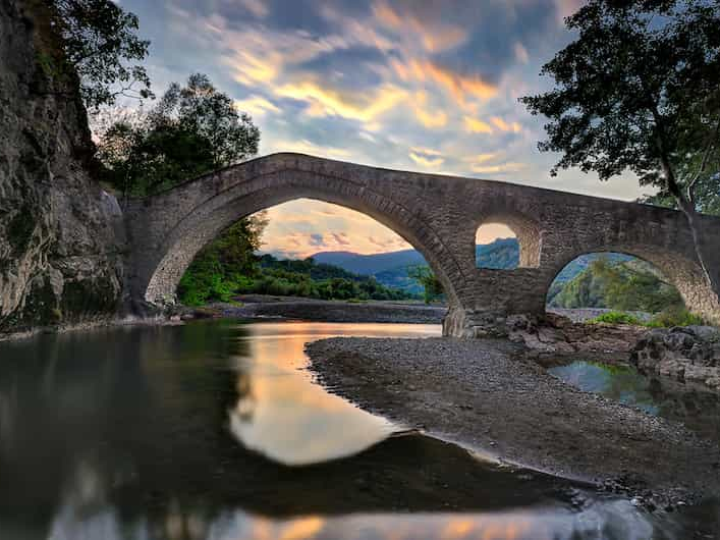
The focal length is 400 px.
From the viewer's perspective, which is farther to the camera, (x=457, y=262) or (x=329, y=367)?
(x=457, y=262)

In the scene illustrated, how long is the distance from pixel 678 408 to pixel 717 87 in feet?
39.3

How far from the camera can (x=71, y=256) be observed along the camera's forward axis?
1204 cm

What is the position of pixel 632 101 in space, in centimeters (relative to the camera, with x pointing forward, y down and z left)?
(1274, -532, -861)

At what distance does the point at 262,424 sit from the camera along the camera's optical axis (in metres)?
4.42

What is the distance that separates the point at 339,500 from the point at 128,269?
14.8 m

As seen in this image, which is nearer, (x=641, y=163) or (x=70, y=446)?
(x=70, y=446)

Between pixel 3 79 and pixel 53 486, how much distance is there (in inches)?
349

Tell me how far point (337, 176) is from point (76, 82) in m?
8.68

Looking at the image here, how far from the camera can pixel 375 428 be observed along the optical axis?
4.21 m

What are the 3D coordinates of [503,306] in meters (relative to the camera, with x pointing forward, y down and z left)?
(13.60, 1.22, -4.83)

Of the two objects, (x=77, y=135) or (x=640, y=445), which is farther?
(x=77, y=135)

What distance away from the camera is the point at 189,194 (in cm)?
1465

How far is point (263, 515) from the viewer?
2513 millimetres

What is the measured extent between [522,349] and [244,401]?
8.31 m

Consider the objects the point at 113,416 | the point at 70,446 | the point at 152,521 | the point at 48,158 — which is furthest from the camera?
the point at 48,158

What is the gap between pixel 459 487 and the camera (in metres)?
2.95

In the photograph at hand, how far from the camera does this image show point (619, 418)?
4.89m

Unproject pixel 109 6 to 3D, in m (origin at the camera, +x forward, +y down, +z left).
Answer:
(11.49, -7.50, 7.14)

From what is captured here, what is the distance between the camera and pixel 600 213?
14.2 metres

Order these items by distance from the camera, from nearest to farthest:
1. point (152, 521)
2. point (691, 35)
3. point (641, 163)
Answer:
1. point (152, 521)
2. point (691, 35)
3. point (641, 163)

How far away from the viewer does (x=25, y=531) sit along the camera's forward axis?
7.49ft

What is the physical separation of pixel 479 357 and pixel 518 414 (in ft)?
12.5
